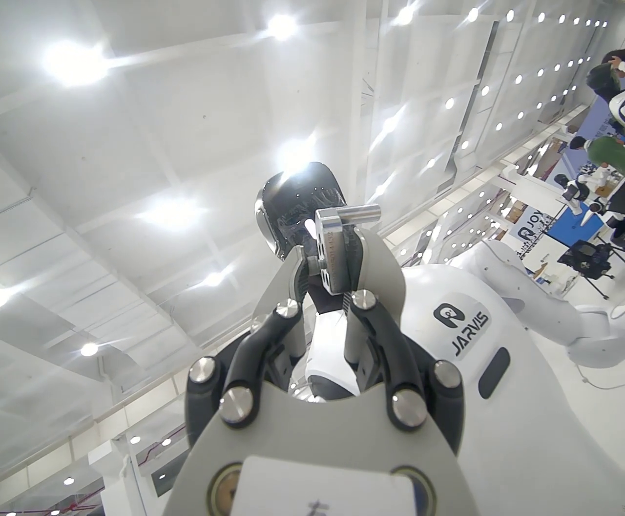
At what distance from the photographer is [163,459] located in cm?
388.6

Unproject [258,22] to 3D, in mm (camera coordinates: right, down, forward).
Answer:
(-657, -2411, 2325)

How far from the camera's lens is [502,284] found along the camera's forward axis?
0.426 meters

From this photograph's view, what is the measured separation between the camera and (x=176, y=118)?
7.974ft

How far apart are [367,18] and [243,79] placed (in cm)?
179.6

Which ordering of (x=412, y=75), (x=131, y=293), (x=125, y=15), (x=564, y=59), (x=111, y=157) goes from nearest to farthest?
(x=125, y=15) < (x=111, y=157) < (x=131, y=293) < (x=412, y=75) < (x=564, y=59)

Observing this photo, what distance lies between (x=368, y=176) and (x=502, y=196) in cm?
411.4

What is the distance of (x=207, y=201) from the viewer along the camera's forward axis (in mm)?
3084

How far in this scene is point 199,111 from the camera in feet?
8.199

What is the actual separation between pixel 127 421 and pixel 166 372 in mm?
881

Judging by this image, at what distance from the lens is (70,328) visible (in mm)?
2877

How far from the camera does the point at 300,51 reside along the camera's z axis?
2.641 metres

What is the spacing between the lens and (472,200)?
5918mm

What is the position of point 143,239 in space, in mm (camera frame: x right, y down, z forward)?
(-2295, -120, 2927)

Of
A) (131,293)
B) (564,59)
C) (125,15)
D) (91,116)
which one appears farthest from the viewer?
(564,59)

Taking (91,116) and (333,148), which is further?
(333,148)

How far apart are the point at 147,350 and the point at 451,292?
476.5 cm

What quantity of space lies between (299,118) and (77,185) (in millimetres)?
2704

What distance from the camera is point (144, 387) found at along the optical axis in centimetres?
372.5

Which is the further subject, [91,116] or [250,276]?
[250,276]

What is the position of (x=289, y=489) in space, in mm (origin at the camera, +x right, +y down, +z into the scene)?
(-6, 48, 44)

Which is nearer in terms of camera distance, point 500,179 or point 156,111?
point 156,111

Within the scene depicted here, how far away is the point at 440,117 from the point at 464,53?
104.4cm
